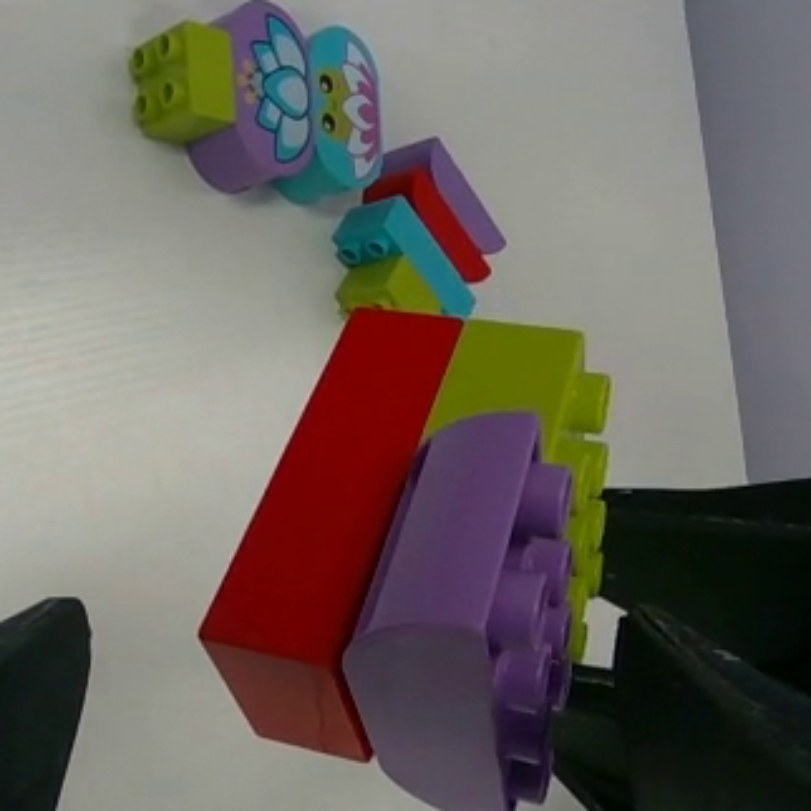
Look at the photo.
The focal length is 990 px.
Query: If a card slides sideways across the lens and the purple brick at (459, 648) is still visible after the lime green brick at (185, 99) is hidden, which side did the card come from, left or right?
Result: Left.
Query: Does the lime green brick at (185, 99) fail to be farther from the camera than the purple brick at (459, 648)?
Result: No.
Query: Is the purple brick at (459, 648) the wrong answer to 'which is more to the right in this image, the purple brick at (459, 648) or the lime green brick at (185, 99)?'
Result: No.
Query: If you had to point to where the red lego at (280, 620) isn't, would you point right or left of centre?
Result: Right.
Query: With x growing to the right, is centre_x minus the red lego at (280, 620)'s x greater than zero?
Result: Yes.
